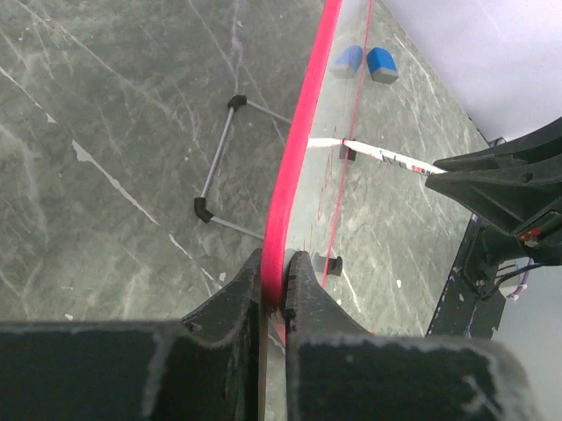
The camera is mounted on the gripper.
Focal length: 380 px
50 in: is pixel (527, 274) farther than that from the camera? no
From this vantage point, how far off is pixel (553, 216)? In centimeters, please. 26 cm
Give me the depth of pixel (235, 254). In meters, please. 0.37 m
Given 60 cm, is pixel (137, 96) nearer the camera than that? yes
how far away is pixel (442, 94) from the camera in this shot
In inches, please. 27 in
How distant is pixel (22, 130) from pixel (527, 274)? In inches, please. 29 in
